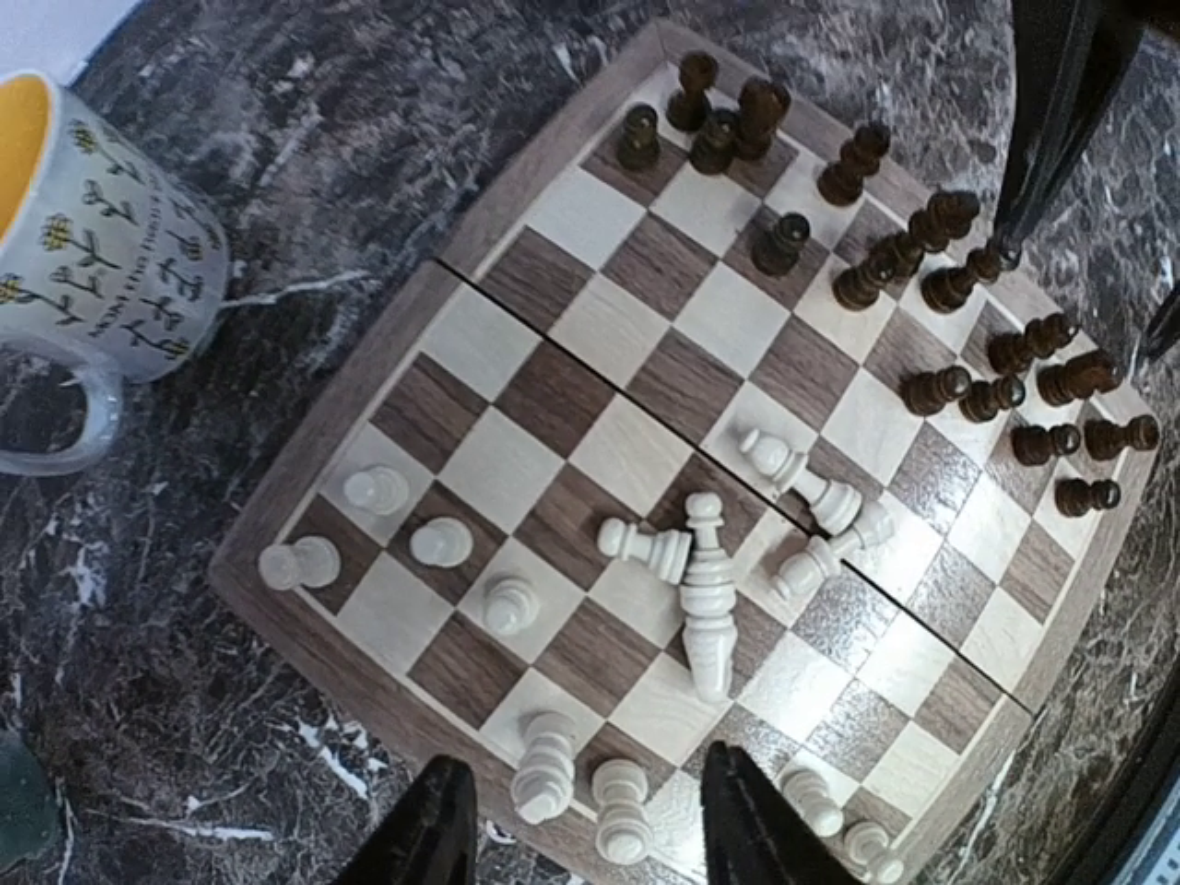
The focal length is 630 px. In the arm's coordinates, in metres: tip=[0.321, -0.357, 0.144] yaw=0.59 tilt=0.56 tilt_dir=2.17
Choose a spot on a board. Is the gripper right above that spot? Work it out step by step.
Board: pixel (566, 377)
Spot straight below the gripper: (590, 658)
Offset right in the image ~ -0.006 m
Offset up in the image ~ 0.090 m
Image right, in the arm's axes = (cos(yaw), sin(yaw)) = (cos(0.59), sin(0.59)) = (0.831, 0.556)
Image up, in the arm's axes = (-sin(yaw), cos(yaw)) = (-0.556, 0.831)
Move = offset right * image right + offset up * image up = -0.006 * (0.831, 0.556) + 0.090 * (-0.556, 0.831) = (-0.055, 0.071) m
Target = tip + move = (0.321, -0.357) + (-0.055, 0.071) = (0.266, -0.286) m
Length of the move = sqrt((-0.055)**2 + 0.071**2) = 0.090 m
Lined up (within 0.02 m)? 0.090 >= 0.02, so no
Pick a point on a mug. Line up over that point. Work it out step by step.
Mug: pixel (113, 253)
Spot straight below the gripper: (590, 658)
Offset right in the image ~ -0.150 m
Offset up in the image ~ 0.127 m
Image right, in the arm's axes = (cos(yaw), sin(yaw)) = (cos(0.59), sin(0.59)) = (0.831, 0.556)
Image up, in the arm's axes = (-sin(yaw), cos(yaw)) = (-0.556, 0.831)
Move = offset right * image right + offset up * image up = -0.150 * (0.831, 0.556) + 0.127 * (-0.556, 0.831) = (-0.195, 0.022) m
Target = tip + move = (0.321, -0.357) + (-0.195, 0.022) = (0.126, -0.335) m
Length of the move = sqrt((-0.195)**2 + 0.022**2) = 0.196 m
Lined up before the move (within 0.02 m)? 0.196 >= 0.02, so no
